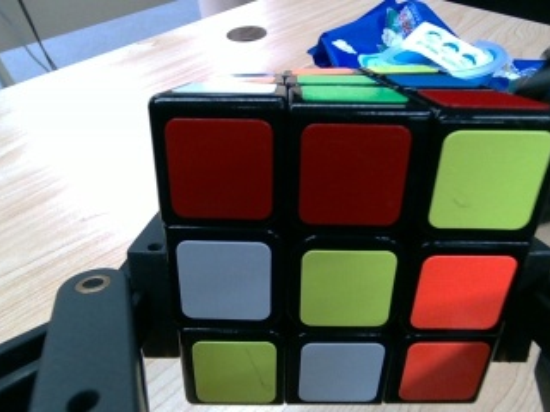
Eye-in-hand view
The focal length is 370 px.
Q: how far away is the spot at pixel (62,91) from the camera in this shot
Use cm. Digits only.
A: 37.5
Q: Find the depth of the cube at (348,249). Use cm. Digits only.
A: 6.7
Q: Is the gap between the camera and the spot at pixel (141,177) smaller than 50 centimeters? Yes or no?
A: yes
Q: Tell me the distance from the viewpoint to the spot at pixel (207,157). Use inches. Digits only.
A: 2.4
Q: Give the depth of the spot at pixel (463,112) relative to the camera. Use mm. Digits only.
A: 57
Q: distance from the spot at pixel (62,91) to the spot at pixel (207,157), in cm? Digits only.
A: 38.8
